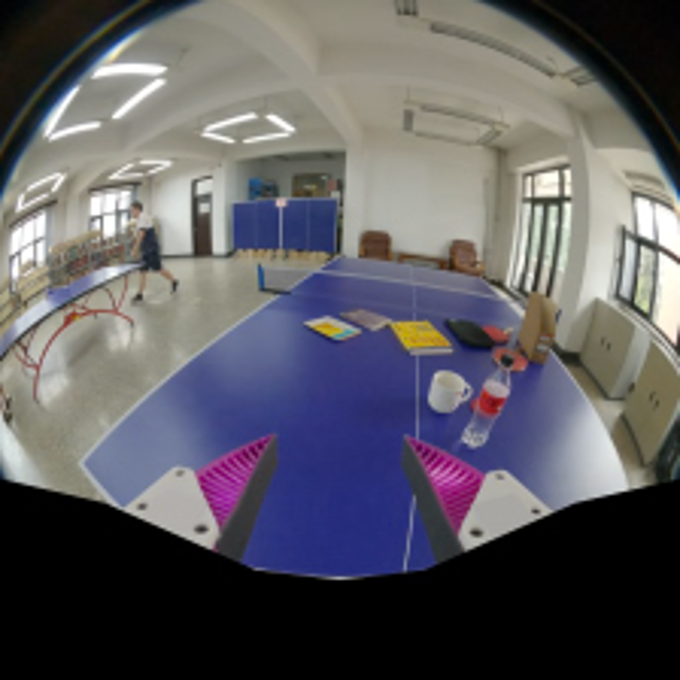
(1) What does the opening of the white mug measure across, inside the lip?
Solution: 82 millimetres
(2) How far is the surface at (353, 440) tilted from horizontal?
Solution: 0°
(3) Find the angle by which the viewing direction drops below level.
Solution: 26°
